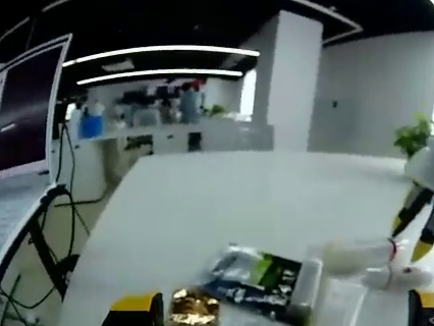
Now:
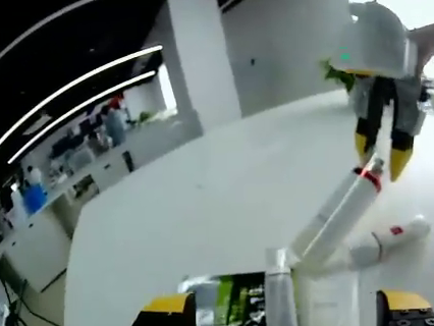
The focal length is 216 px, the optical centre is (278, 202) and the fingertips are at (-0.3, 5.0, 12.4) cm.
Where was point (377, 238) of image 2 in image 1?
[390, 269]
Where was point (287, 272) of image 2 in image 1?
[321, 264]
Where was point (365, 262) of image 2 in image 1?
[375, 282]
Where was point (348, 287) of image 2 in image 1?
[358, 294]
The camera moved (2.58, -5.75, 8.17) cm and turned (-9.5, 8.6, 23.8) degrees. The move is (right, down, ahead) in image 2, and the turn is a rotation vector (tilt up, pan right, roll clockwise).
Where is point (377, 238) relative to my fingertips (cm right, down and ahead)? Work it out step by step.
In image 1: (390, 269)
Lens distortion: significant, but it mostly cancels in the depth
With the camera's turn undone = (390, 269) rotated by (9.5, -8.6, -23.8) degrees = (359, 189)
Disparity in y = 189 - 238 = -49 px
Pixels from centre = 189 - 202 = -13 px
Depth = (focal length * move down - pixels from centre * move ahead) / disparity = (216 * (-5.75) - (-13) * 8.17) / (-49) = (-1242 - (-106.21)) / (-49) = -1135.79 / (-49) = 23.2 cm
Right of the camera: about 11.5 cm
Down from the camera: about 4.3 cm
Offset = (right, down, depth) - fingertips = (11.5, 4.3, 23.2) - (-0.3, 5.0, 12.4) = (11.8, -0.7, 10.8) cm
If I closed now, would that point be between the fingertips? no
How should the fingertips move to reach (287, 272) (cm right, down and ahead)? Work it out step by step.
In image 1: (321, 264)
Lens distortion: small
With the camera's turn undone = (321, 264) rotated by (9.5, -8.6, -23.8) degrees = (301, 212)
Disparity in y = 212 - 272 = -60 px
Pixels from centre = 212 - 202 = 10 px
Depth = (focal length * move down - pixels from centre * move ahead) / disparity = (216 * (-5.75) - 10 * 8.17) / (-60) = (-1242 - 81.7) / (-60) = -1323.7 / (-60) = 22.1 cm
Right of the camera: about 1.0 cm
Down from the camera: about 7.4 cm
Offset = (right, down, depth) - fingertips = (1.0, 7.4, 22.1) - (-0.3, 5.0, 12.4) = (1.3, 2.4, 9.7) cm
If I closed now, would that point be between the fingertips? no
